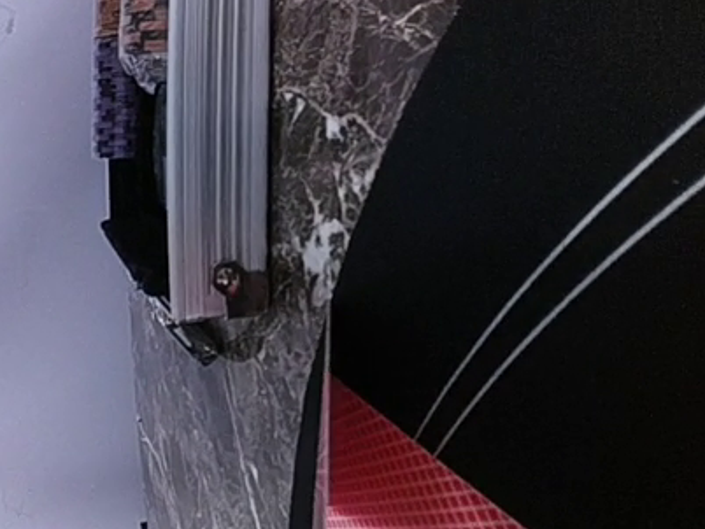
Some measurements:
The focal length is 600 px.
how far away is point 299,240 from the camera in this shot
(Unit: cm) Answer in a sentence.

The camera is separated from point 299,240 by 17.6 cm.

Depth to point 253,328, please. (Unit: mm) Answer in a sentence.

Point 253,328 sits 216 mm from the camera.

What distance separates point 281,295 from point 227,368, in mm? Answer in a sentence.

The actual distance between point 281,295 and point 227,368 is close to 79 mm.

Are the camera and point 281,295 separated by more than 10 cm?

yes

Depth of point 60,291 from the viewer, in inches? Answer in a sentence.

From the lens, point 60,291 is about 21.2 in away.

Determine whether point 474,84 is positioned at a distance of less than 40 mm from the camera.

no

